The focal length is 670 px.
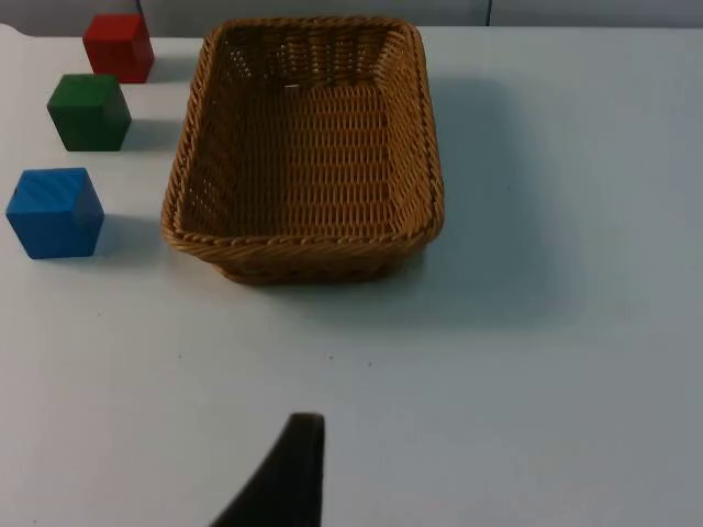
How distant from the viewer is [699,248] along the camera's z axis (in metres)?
0.522

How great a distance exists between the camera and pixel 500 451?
1.364ft

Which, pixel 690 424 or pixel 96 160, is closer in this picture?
pixel 690 424

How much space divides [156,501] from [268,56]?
1.390 feet

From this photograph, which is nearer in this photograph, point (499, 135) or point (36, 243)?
point (36, 243)

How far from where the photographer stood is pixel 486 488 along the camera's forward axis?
1.315 ft

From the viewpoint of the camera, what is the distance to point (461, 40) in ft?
2.396

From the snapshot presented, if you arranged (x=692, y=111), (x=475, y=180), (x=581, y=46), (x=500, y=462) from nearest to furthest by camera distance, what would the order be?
(x=500, y=462) < (x=475, y=180) < (x=692, y=111) < (x=581, y=46)

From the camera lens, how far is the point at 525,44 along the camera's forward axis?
0.720 metres

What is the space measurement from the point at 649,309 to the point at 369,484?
0.794 feet

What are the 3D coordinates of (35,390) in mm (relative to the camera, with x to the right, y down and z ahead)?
(-212, 72, 455)

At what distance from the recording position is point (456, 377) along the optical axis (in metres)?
0.452

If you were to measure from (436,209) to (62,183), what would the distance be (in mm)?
285

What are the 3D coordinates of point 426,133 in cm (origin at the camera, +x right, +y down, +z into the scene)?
(5.9, -11.6, 52.0)

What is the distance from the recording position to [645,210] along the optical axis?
551 millimetres

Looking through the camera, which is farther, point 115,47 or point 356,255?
point 115,47

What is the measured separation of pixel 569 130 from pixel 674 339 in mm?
240

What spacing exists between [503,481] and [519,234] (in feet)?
0.693

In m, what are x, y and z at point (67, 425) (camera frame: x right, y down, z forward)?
(-0.183, 0.092, 0.437)

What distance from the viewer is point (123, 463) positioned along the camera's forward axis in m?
0.418

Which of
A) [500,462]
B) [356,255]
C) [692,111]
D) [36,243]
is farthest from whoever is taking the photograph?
[692,111]

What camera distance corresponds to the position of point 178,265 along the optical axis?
0.525 metres
